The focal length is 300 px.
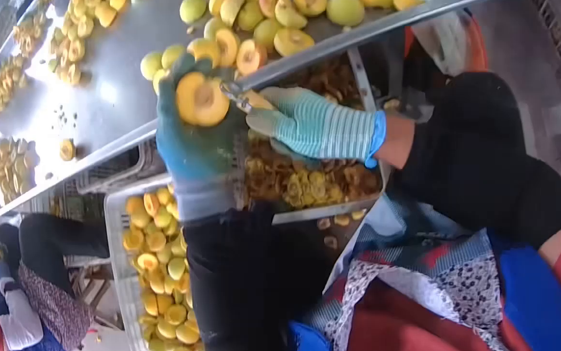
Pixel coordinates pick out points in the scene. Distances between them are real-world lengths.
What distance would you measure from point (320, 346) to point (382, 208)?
228 millimetres

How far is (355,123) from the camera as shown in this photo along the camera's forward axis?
27.9 centimetres

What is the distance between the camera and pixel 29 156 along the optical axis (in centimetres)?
75.0

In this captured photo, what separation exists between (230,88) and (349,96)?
0.511 metres

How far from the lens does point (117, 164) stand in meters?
0.916

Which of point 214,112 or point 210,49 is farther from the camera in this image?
point 210,49

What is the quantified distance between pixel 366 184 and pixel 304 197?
0.136 meters

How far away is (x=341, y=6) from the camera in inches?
15.51

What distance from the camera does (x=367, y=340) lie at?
22.5 cm

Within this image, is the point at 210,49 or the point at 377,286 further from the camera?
the point at 210,49

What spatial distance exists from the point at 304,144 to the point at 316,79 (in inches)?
19.07

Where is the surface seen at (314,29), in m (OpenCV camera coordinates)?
(0.058, -0.228, 0.428)

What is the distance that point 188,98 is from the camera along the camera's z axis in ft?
1.002

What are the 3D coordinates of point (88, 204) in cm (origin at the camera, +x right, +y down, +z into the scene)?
(-76.0, 13.6, 100.8)

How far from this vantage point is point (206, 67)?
0.312 m

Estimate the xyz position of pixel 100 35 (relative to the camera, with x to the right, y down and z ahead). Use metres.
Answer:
(-0.513, -0.396, 0.668)

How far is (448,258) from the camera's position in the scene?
25.2 cm

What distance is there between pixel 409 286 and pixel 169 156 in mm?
262

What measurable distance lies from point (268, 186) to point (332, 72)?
335 millimetres

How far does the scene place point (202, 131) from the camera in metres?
0.308
